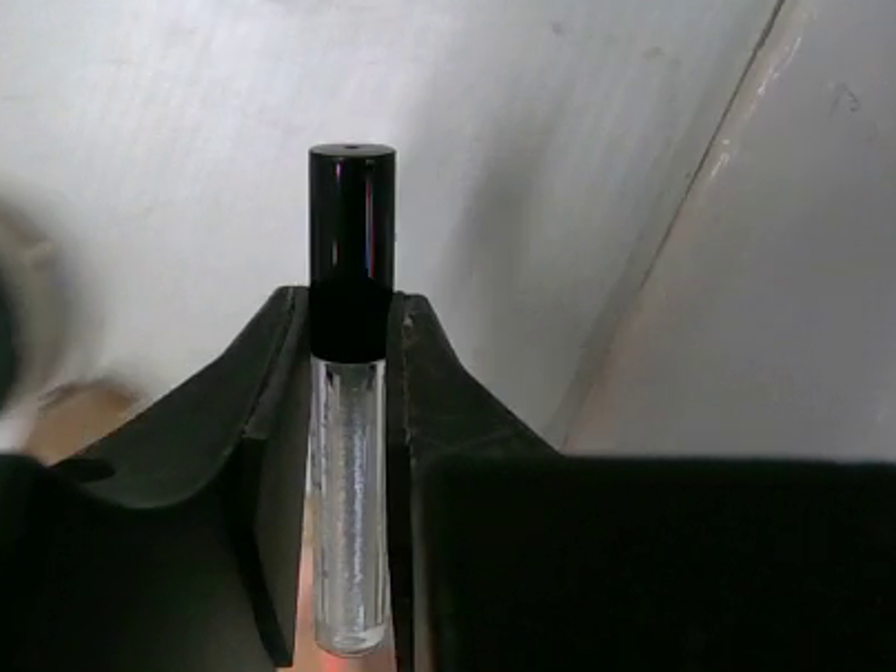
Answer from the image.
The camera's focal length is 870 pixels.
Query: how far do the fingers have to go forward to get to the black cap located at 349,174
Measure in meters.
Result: Roughly 0.008 meters ahead of the tips.
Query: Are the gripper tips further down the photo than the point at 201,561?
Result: No.
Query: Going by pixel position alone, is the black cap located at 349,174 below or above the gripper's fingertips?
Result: The black cap located at 349,174 appears above the gripper's fingertips in the picture.
